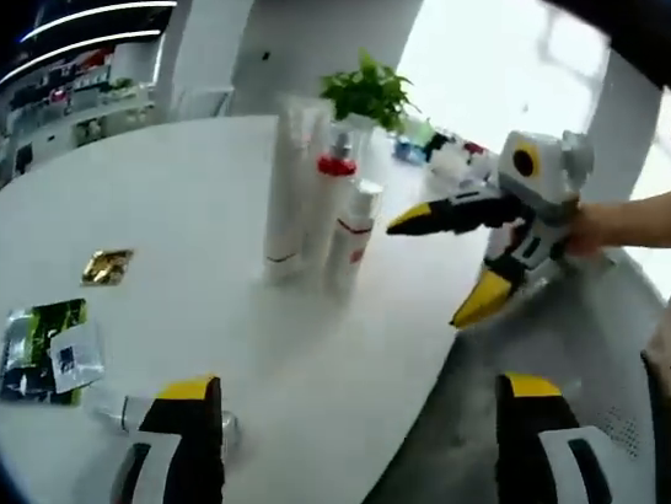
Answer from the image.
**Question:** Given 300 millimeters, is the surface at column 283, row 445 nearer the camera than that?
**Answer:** yes

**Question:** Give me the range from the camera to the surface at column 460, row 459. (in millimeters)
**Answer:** The distance from the camera to the surface at column 460, row 459 is 148 millimeters.

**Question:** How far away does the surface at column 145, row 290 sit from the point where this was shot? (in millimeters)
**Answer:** The picture puts the surface at column 145, row 290 at a depth of 217 millimeters.

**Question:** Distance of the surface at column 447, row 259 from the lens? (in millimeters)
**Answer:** From the lens, the surface at column 447, row 259 is about 412 millimeters away.

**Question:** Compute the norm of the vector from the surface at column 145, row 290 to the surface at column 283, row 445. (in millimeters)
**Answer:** The Euclidean distance from the surface at column 145, row 290 to the surface at column 283, row 445 measures 202 millimeters.

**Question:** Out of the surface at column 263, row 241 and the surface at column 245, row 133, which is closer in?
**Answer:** In the depth comparison of the surface at column 263, row 241 and the surface at column 245, row 133, the closer one is the surface at column 263, row 241.

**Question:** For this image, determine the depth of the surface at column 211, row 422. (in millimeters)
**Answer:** The picture puts the surface at column 211, row 422 at a depth of 70 millimeters.

